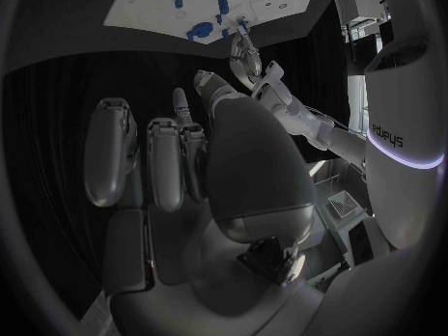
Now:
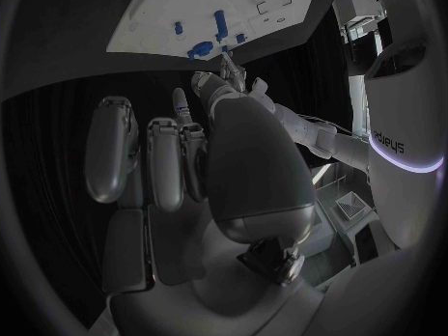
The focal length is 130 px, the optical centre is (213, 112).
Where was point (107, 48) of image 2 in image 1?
[105, 21]
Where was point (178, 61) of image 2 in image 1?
[176, 42]
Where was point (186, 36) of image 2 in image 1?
[186, 13]
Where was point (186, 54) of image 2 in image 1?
[185, 35]
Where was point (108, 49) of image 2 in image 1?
[106, 23]
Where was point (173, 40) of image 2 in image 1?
[172, 17]
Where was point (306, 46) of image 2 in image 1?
[307, 41]
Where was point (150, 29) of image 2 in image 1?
[149, 2]
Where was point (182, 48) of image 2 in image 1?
[182, 28]
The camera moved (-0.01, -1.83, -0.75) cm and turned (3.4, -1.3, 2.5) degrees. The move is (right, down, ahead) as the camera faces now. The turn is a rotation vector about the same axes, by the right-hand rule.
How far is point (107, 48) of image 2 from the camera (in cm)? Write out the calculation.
Same point in image 1: (105, 21)
Lens distortion: too large to triangulate
Estimated depth ~ 19.3 cm
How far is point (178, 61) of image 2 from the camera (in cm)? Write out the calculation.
Same point in image 1: (176, 42)
Lens distortion: too large to triangulate
Estimated depth ~ 43.1 cm
